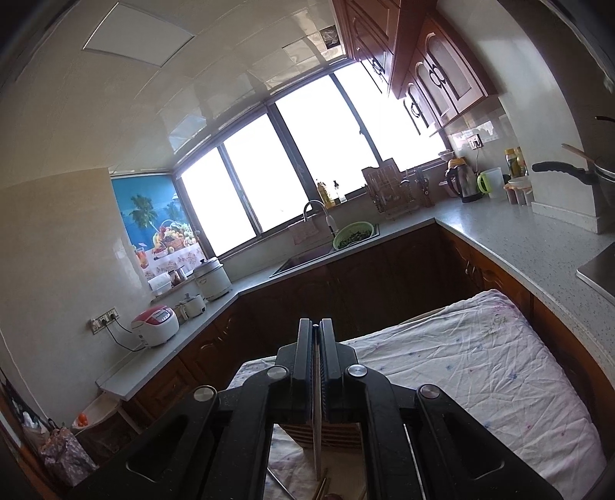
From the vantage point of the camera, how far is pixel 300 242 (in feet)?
6.690

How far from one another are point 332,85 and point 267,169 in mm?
1039

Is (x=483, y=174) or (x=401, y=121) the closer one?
(x=483, y=174)

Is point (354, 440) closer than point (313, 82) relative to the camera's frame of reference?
Yes

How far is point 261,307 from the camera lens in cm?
167.9

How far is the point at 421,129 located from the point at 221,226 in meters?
2.149

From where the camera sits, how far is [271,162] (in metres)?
2.104

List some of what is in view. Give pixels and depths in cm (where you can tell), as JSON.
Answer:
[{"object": "cloth-covered table", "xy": [481, 365], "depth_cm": 31.5}, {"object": "kettle", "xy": [463, 183], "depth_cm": 113.8}, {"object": "thin metal utensil", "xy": [317, 415]}, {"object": "bamboo holder", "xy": [308, 435]}, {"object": "grey counter", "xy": [519, 246]}, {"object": "green colander", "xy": [351, 230], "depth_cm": 169.4}]

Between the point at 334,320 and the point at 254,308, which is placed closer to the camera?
the point at 334,320

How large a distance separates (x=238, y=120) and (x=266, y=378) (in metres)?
2.527

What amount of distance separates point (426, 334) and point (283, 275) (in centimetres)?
116.8

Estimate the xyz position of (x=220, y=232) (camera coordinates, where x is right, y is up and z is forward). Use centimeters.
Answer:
(-101.7, 35.1, 245.7)

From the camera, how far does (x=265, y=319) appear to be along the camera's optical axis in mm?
1705

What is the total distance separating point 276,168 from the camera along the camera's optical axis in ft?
6.931

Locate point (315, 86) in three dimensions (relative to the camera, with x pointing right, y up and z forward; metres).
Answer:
(0.030, 1.653, 1.759)

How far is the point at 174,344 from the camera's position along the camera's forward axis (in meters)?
1.113

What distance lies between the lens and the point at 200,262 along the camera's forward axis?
92.91 inches

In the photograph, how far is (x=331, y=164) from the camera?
1971 mm
